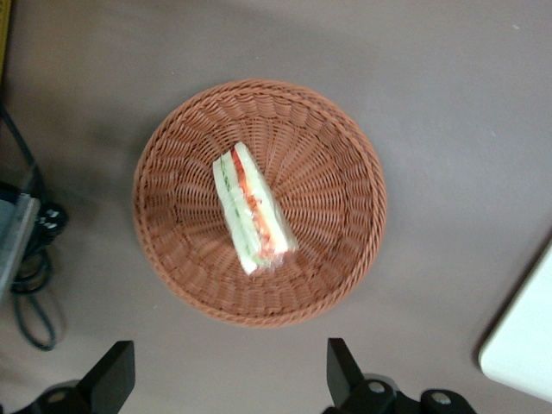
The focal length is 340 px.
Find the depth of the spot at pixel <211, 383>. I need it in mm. That's 506 mm.
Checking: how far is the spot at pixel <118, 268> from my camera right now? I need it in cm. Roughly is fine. Looks like 46 cm.
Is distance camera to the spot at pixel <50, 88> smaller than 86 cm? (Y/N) Y
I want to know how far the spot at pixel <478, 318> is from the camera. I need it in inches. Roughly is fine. Its depth is about 19 in.
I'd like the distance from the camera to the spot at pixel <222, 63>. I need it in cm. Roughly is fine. Estimated at 40 cm.
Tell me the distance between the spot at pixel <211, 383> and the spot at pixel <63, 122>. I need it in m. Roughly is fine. approx 0.42 m
